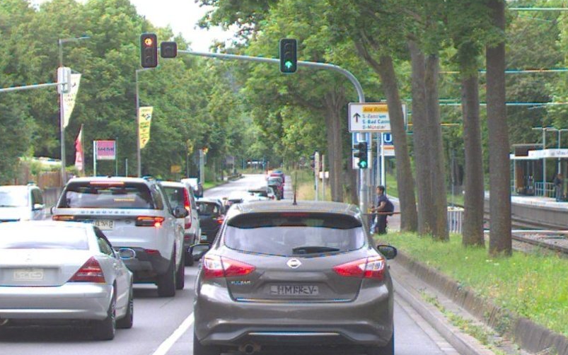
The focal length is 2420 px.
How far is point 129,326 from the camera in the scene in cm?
2591

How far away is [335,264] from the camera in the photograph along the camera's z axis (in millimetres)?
20252

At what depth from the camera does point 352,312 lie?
66.2ft

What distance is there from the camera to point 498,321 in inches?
1095

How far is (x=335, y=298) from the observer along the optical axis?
2021cm

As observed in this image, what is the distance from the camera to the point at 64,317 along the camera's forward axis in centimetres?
2550

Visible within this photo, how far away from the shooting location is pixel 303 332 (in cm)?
2009

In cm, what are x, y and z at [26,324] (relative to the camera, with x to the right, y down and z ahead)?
(-272, 154, 2564)

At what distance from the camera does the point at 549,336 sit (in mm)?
21895

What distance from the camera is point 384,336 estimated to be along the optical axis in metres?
20.2
